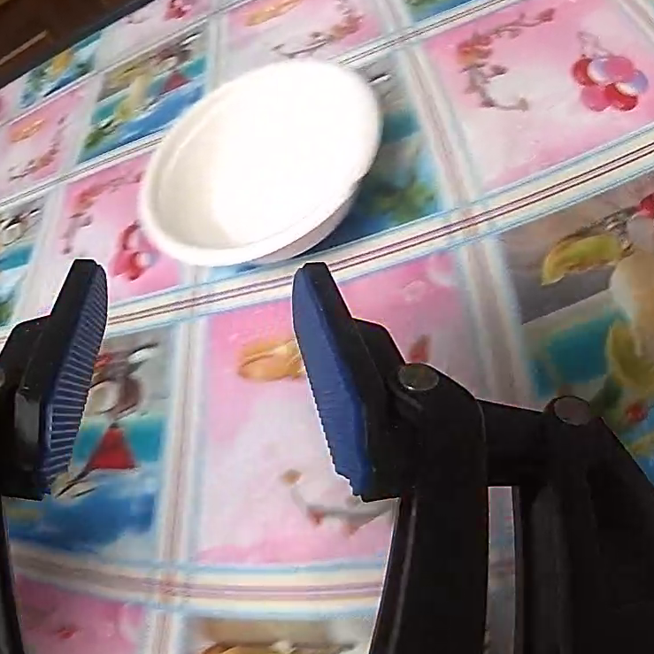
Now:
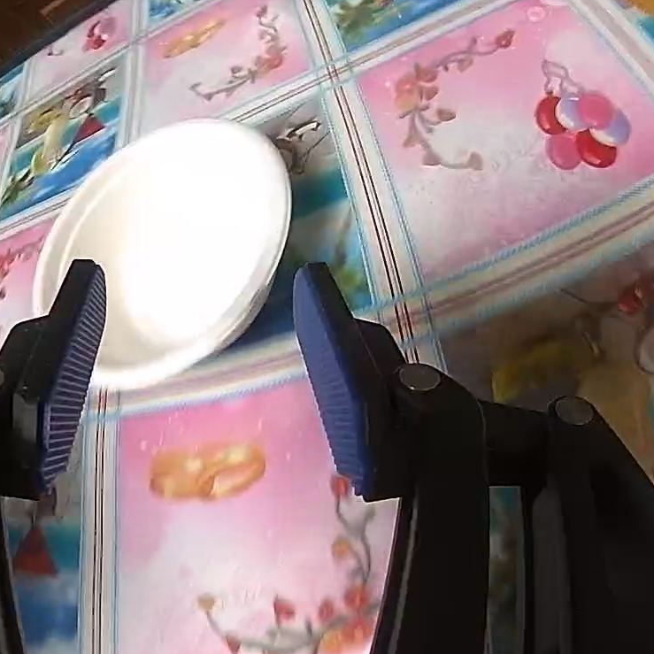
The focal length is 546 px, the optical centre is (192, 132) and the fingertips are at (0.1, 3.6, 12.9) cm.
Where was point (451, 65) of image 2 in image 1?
[504, 33]
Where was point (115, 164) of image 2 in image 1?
[218, 96]
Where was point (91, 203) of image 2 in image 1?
[195, 127]
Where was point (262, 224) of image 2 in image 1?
[352, 145]
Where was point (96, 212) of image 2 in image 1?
[200, 135]
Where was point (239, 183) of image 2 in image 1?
[332, 110]
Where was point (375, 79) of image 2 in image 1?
[440, 42]
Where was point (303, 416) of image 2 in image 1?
[385, 299]
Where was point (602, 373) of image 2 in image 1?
[630, 262]
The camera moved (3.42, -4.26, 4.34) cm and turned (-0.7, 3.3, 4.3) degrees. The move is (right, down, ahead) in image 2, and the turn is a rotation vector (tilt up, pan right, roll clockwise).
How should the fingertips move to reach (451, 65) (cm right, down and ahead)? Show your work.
Same point in image 1: (504, 33)
Lens distortion: too large to triangulate
Depth ≈ 24.9 cm
Right of the camera ≈ 12.9 cm
Down from the camera ≈ -3.4 cm
Offset = (right, down, depth) − fingertips = (12.9, -3.4, 24.9) − (0.1, 3.6, 12.9) = (12.8, -7.0, 12.0) cm
Would the fingertips close on that exact spot? no
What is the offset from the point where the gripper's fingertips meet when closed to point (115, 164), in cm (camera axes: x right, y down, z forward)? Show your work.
Same point in image 1: (218, 96)
Lens distortion: small
With the camera's turn undone = (218, 96) rotated by (0.7, -3.3, -4.3) degrees = (184, 89)
Parallax in y = 89 − 164 = -75 px
Pixels from centre = 89 − 132 = -43 px
Depth = (focal length × move down − pixels from centre × move ahead) / parallax = (546 × (-4.26) − (-43) × 4.34) / (-75) = (-2325.96 − (-186.62)) / (-75) = -2139.34 / (-75) = 28.5 cm
Right of the camera = (x − centre x) × depth / focal length = (115 − 192) × 28.5 / 546 = -4.0 cm
Down from the camera = (y − centre y) × depth / focal length = (164 − 132) × 28.5 / 546 = 1.7 cm
Offset = (right, down, depth) − fingertips = (-4.0, 1.7, 28.5) − (0.1, 3.6, 12.9) = (-4.1, -1.9, 15.6) cm
Would the fingertips close on that exact spot? no
